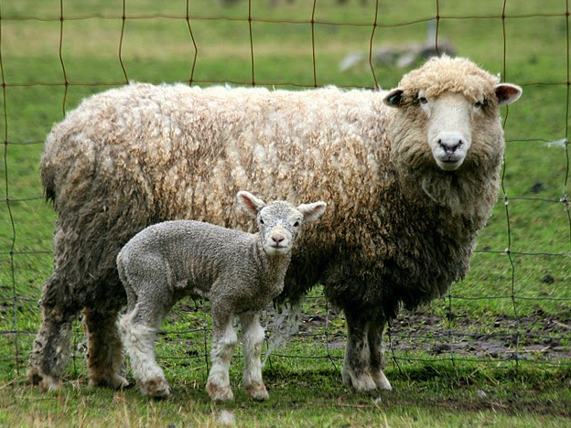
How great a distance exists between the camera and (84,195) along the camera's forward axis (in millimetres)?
11096

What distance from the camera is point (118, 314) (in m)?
11.5

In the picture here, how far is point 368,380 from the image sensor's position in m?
11.4

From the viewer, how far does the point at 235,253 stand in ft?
33.1

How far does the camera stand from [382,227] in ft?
36.4

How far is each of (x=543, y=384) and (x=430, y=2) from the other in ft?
128

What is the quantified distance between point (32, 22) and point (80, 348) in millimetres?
31985

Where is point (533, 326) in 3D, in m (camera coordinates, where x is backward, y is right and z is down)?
(-13.47, 1.72, 0.78)

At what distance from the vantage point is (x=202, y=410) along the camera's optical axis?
9.88 meters

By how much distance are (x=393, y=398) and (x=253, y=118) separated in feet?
6.13

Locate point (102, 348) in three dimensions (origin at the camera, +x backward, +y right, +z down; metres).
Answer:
(-11.51, -1.08, 0.80)

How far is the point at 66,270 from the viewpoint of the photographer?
1116 centimetres

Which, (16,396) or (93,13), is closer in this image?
(16,396)

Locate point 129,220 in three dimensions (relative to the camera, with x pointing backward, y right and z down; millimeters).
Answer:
(-11025, -883, 39)

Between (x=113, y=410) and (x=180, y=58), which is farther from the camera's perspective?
(x=180, y=58)

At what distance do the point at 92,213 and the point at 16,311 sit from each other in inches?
122

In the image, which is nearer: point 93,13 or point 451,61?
point 451,61

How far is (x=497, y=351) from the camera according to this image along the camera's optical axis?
1263cm

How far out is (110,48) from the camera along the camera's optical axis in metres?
37.8

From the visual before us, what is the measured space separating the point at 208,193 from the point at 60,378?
144cm

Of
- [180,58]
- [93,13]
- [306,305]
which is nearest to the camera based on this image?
[306,305]

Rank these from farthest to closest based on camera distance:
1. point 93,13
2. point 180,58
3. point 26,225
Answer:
1. point 93,13
2. point 180,58
3. point 26,225

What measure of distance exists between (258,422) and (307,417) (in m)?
0.45
